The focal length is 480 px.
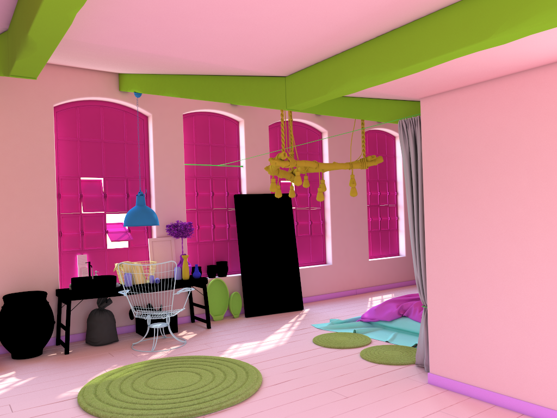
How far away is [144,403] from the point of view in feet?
14.9

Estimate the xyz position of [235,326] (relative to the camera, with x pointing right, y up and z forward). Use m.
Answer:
(-0.70, -1.82, 7.86)

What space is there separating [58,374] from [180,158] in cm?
394

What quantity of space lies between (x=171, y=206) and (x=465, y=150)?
5.09 metres

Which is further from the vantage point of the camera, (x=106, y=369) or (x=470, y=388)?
(x=106, y=369)

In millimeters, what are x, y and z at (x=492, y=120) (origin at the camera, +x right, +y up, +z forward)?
(1918, 847, 4323)

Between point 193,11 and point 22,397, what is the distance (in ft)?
14.3

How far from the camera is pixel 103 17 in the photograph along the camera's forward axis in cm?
273

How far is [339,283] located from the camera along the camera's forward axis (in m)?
10.3

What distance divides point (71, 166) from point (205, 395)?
4.47 m

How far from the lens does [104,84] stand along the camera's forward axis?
7.55 metres

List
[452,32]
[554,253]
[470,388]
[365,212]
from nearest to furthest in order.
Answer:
1. [452,32]
2. [554,253]
3. [470,388]
4. [365,212]

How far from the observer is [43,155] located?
23.1ft

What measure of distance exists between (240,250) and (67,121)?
3.52m

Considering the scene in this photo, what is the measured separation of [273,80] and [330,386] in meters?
3.10

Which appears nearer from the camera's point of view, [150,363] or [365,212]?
[150,363]

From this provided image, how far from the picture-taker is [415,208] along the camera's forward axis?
5109 millimetres

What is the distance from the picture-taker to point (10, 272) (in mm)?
6756

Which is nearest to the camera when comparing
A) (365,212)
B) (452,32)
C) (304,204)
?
(452,32)

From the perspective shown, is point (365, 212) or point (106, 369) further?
point (365, 212)

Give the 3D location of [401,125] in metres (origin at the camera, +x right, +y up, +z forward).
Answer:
(1.33, 0.96, 5.24)

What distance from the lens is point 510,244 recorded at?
422 centimetres

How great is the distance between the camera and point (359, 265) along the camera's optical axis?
1063 cm
